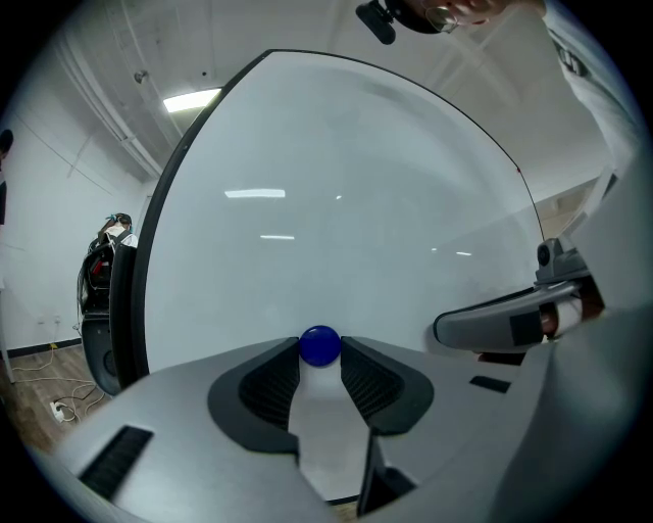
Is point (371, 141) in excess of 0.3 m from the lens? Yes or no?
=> No
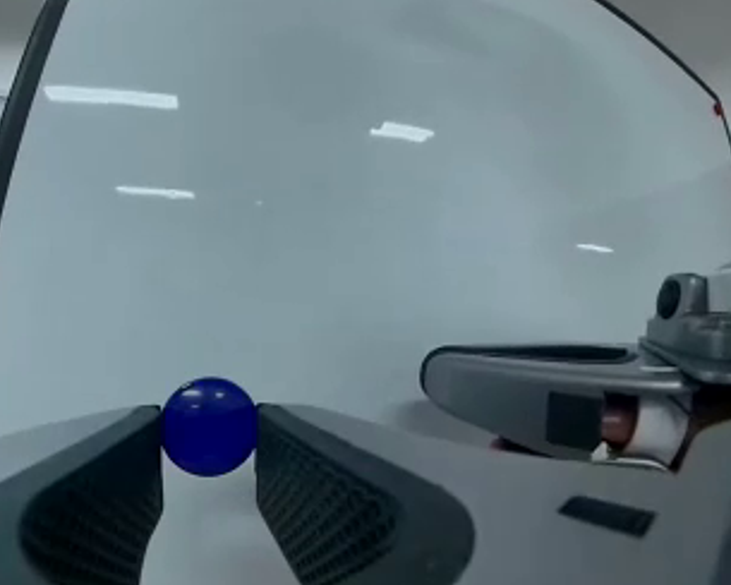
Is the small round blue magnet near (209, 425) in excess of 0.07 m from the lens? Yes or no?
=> Yes
